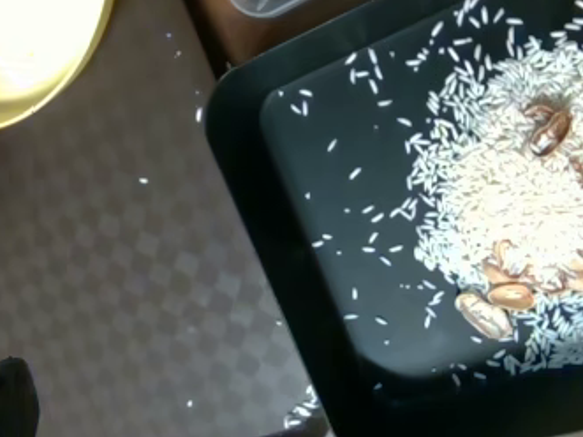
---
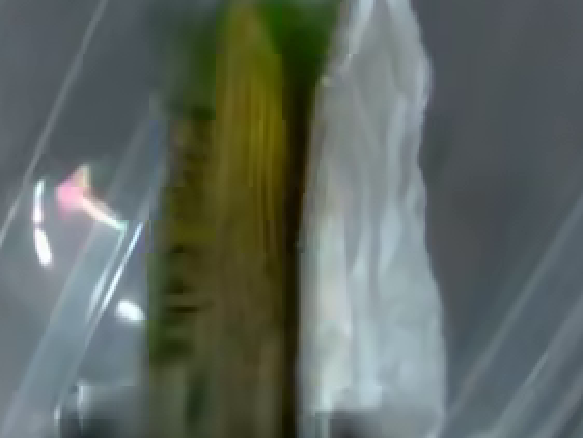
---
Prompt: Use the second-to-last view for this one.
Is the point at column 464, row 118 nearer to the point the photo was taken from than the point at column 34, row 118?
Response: yes

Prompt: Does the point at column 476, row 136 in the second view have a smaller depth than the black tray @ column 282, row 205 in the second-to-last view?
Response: yes

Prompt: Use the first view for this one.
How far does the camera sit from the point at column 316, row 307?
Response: ~281 mm

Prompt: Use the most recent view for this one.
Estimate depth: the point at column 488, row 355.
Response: ~200 mm

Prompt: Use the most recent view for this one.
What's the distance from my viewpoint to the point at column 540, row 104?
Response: ~194 mm

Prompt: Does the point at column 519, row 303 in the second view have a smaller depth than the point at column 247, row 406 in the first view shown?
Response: yes

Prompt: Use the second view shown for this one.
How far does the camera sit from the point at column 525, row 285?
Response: ~198 mm

